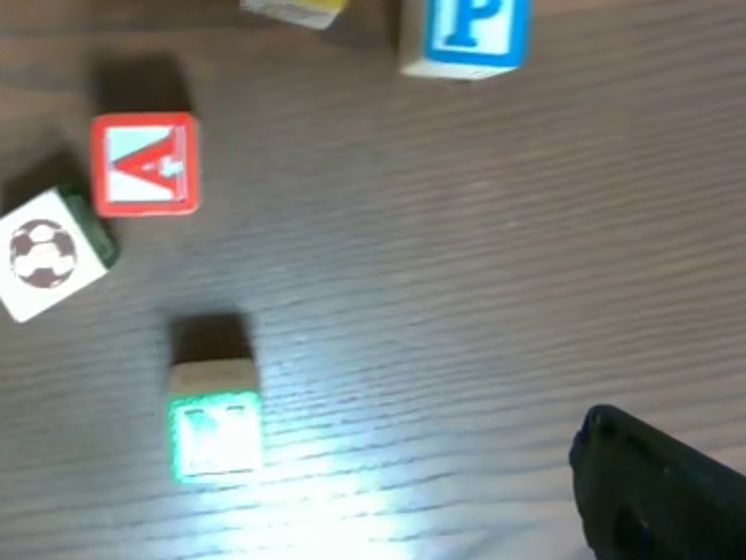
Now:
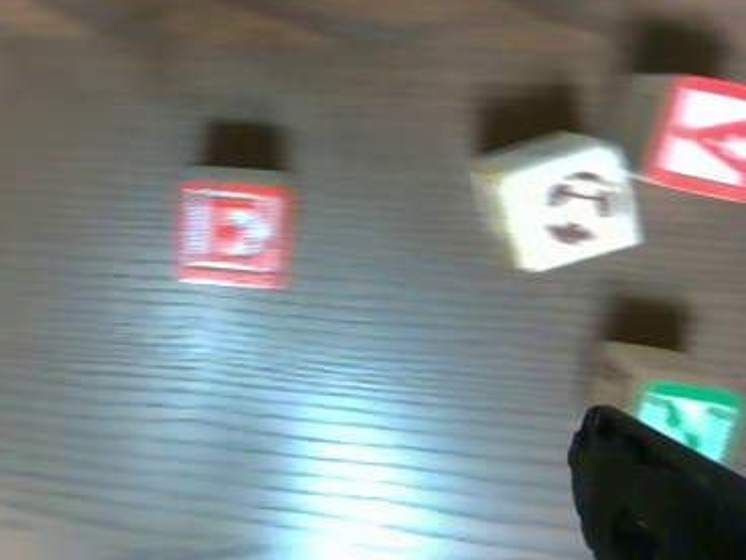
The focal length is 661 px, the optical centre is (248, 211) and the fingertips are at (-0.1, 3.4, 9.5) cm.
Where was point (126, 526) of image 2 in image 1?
out of view
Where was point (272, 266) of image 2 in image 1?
out of view
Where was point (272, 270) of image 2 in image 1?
out of view
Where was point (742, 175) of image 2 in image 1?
[172, 190]
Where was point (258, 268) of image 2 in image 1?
out of view
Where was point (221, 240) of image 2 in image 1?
out of view
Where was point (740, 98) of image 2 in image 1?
[147, 124]
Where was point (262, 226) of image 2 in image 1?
out of view
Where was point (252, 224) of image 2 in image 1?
out of view
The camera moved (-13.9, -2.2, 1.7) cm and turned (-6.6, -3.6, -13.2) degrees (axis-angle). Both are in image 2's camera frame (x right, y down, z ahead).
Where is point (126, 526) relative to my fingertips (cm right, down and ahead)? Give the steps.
In image 1: out of view, so can't triangulate
Depth: about 24.5 cm
Right of the camera = (x - centre x) * depth / focal length = (126 - 248) * 24.5 / 661 = -4.5 cm
Down from the camera = (y - centre y) * depth / focal length = (526 - 211) * 24.5 / 661 = 11.7 cm
Offset = (right, down, depth) - fingertips = (-4.5, 11.7, 24.5) - (-0.1, 3.4, 9.5) = (-4.4, 8.3, 15.0) cm
Between the fingers? no
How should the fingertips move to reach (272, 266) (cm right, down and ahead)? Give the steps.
In image 1: out of view, so can't triangulate
Depth: about 19.0 cm
Right of the camera = (x - centre x) * depth / focal length = (272 - 248) * 19.0 / 661 = 0.7 cm
Down from the camera = (y - centre y) * depth / focal length = (266 - 211) * 19.0 / 661 = 1.6 cm
Offset = (right, down, depth) - fingertips = (0.7, 1.6, 19.0) - (-0.1, 3.4, 9.5) = (0.8, -1.8, 9.5) cm
Between the fingers? no
